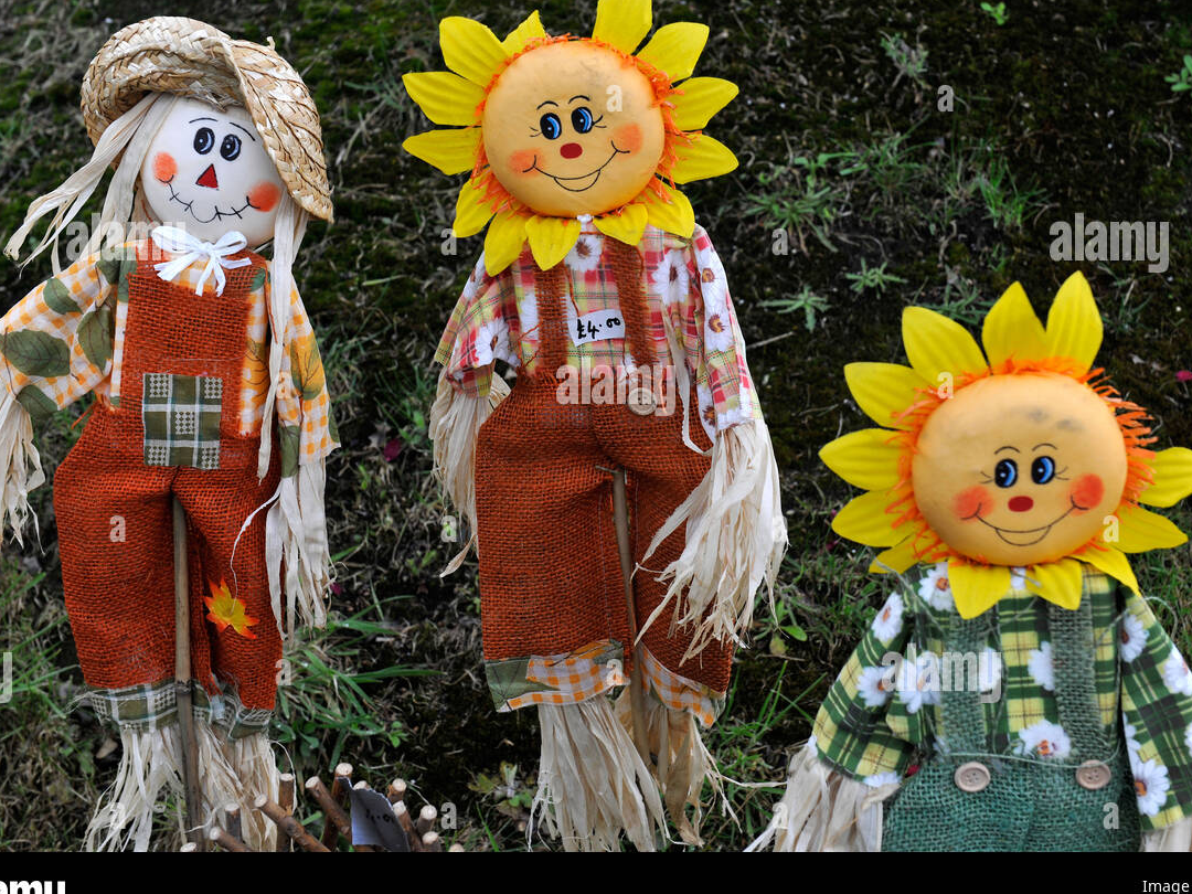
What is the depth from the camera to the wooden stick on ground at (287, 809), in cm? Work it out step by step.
Edge pixels: (287, 773), (283, 852)
Physical size across the line of sight ≈ 14.3 cm
Apparent size = sqrt((287 - 283)^2 + (852 - 773)^2) = 79 px
Focal length ≈ 1410 px
Depth = focal length * physical size / apparent size = 1410 * 14.3 / 79 = 255.2 cm
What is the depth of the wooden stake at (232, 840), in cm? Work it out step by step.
Edge pixels: (210, 827), (250, 852)
Physical size across the line of sight ≈ 7.9 cm
Apparent size = sqrt((250 - 210)^2 + (852 - 827)^2) = 47 px
Depth = focal length * physical size / apparent size = 1410 * 7.9 / 47 = 237.0 cm
